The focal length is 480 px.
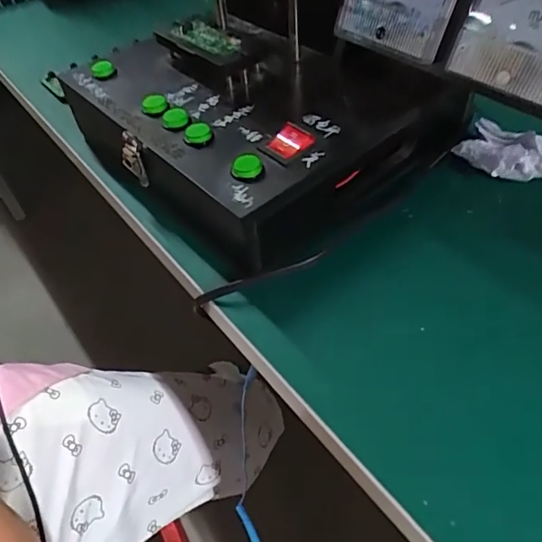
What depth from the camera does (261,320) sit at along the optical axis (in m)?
0.264

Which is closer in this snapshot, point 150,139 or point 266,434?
point 150,139

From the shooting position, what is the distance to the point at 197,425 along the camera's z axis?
496 millimetres

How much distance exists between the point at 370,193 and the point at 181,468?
0.331m

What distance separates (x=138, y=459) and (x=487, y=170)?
0.376 meters

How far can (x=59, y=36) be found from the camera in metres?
0.507

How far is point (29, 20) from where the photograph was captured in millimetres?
531

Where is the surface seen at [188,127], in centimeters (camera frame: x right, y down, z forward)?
(-4.9, -8.5, 28.1)

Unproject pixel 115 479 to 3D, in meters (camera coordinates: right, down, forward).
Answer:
(-0.138, 0.184, 0.423)

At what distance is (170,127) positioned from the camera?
0.954 ft

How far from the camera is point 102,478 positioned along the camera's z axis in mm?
416

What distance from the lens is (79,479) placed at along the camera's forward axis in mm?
404

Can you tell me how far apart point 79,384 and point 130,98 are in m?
0.269

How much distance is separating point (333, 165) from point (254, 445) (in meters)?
0.397

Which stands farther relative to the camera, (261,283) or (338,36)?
(338,36)

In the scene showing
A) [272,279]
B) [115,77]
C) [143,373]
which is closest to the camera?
[272,279]

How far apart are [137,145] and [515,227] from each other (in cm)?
23.3

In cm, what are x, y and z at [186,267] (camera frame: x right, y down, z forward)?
(-5.1, -0.2, 29.0)

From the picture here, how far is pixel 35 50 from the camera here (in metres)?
0.487

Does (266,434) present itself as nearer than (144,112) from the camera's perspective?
No

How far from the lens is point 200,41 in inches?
12.61

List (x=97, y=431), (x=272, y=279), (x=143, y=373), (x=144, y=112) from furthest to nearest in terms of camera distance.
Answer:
(x=143, y=373)
(x=97, y=431)
(x=144, y=112)
(x=272, y=279)

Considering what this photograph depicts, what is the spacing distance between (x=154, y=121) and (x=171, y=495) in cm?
36.3
